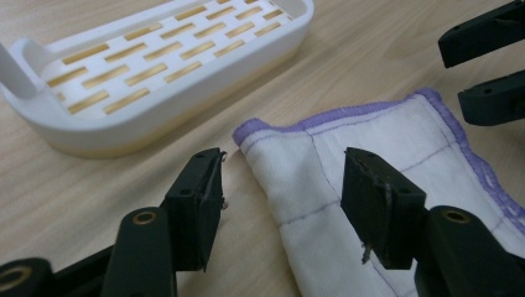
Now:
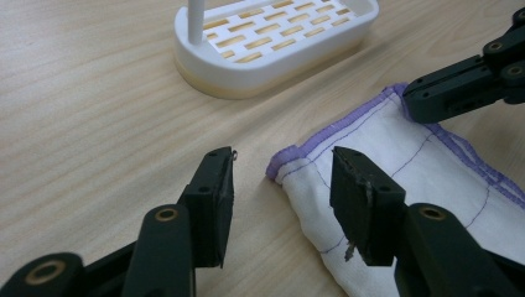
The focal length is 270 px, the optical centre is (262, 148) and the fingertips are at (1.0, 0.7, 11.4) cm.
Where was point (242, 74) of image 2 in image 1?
[106, 131]
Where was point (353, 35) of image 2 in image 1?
[285, 45]
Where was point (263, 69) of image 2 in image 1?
[144, 116]
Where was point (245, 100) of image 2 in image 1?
[129, 157]
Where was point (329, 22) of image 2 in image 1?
[253, 32]
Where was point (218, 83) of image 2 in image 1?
[75, 145]
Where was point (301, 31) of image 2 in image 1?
[211, 49]
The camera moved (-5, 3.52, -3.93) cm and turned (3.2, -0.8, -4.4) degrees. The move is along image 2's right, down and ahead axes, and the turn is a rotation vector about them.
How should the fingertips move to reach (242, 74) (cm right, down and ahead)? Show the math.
Match in image 1: (106, 131)
Lens distortion: small
Corrected for the turn = (106, 131) rotated by (-3.2, 0.8, 4.4) degrees = (113, 135)
Parallax in x = 113 - 242 = -129 px
Pixels from centre = 113 - 262 = -149 px
Depth = (focal length * move right - pixels from centre * move ahead) / parallax = (270 * (-5) - (-149) * (-3.93)) / (-129) = (-1350 - 585.57) / (-129) = -1935.57 / (-129) = 15.0 cm
Right of the camera = (x - centre x) * depth / focal length = (242 - 262) * 15.0 / 270 = -1.1 cm
Down from the camera = (y - centre y) * depth / focal length = (74 - 148) * 15.0 / 270 = -4.1 cm
From the fingertips = (right, down, depth) - fingertips = (-1.1, -4.1, 15.0) - (1.0, 0.7, 11.4) = (-2.1, -4.8, 3.6) cm
Is that point where the fingertips would close? no
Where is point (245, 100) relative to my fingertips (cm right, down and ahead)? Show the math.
Match in image 1: (129, 157)
Lens distortion: small
Corrected for the turn = (129, 157) rotated by (-3.2, 0.8, 4.4) degrees = (132, 162)
Parallax in x = 132 - 245 = -113 px
Pixels from centre = 132 - 262 = -130 px
Depth = (focal length * move right - pixels from centre * move ahead) / parallax = (270 * (-5) - (-130) * (-3.93)) / (-113) = (-1350 - 510.9) / (-113) = -1860.9 / (-113) = 16.5 cm
Right of the camera = (x - centre x) * depth / focal length = (245 - 262) * 16.5 / 270 = -1.0 cm
Down from the camera = (y - centre y) * depth / focal length = (100 - 148) * 16.5 / 270 = -2.9 cm
From the fingertips = (right, down, depth) - fingertips = (-1.0, -2.9, 16.5) - (1.0, 0.7, 11.4) = (-2.0, -3.6, 5.1) cm
Is that point where the fingertips would close? no
